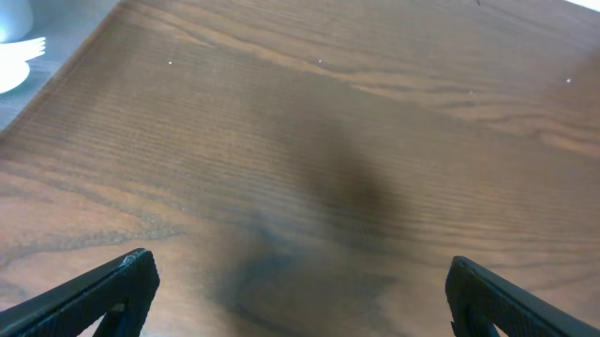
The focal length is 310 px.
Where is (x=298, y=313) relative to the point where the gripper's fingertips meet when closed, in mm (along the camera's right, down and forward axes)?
(1, 62, 107)

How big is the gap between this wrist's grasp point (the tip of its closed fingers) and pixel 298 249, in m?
0.130

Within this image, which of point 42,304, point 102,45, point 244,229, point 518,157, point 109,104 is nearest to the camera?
point 42,304

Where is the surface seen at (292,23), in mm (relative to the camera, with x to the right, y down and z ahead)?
(-5, -160, 338)

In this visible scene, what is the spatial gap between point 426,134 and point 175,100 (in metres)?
0.238

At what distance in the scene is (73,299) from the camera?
0.069 meters

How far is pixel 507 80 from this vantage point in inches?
14.85

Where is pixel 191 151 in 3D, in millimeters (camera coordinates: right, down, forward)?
(-83, -13, 240)

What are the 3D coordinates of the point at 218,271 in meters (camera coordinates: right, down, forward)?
(-0.052, 0.070, 0.203)

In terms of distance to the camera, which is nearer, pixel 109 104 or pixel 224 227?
pixel 224 227

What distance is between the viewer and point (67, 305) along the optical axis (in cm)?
6.6

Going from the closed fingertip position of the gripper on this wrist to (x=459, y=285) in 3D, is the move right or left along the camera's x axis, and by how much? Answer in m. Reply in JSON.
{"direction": "right", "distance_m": 0.046}

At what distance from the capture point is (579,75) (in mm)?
420

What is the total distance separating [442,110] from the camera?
325 mm

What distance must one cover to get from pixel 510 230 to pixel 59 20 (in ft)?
1.465

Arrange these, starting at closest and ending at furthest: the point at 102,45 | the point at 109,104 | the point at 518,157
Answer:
the point at 109,104
the point at 102,45
the point at 518,157

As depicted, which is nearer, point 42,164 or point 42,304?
point 42,304

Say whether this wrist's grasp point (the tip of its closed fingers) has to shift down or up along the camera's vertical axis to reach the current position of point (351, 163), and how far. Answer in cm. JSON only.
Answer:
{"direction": "up", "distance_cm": 3.8}

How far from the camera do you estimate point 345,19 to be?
362 mm

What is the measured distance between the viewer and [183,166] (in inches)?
9.16

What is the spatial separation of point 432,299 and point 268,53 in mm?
263

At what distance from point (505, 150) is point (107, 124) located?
37.7cm

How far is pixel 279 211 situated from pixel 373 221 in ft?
0.252

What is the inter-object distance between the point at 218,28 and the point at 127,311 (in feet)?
0.956

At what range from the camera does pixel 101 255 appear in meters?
0.192

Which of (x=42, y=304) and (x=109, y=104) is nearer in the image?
(x=42, y=304)

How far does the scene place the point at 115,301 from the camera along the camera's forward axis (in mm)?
80
